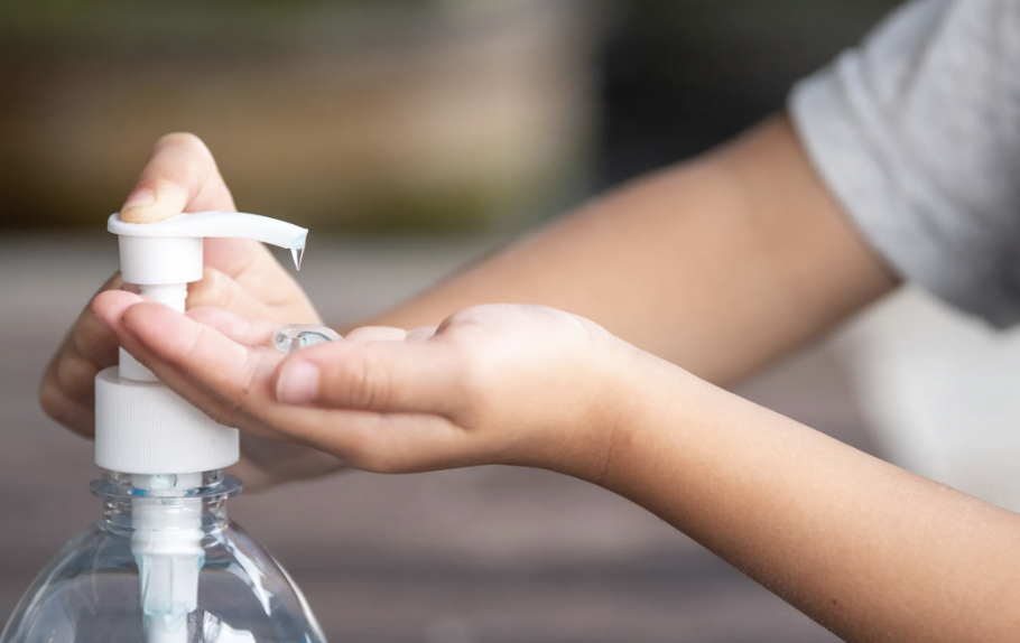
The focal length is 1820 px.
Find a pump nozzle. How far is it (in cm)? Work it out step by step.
Pixel: (183, 254)
Edges: (127, 281), (290, 223)
Size in the image = √((290 − 127)² + (281 − 223)²) = 173 px
Real size ≈ 3.9 cm
Depth = focal length × real size ÷ size in the image = 1820 × 3.9 ÷ 173 = 41.0 cm
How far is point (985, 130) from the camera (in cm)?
58.3
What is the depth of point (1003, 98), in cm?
57.9
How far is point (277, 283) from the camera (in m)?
0.51
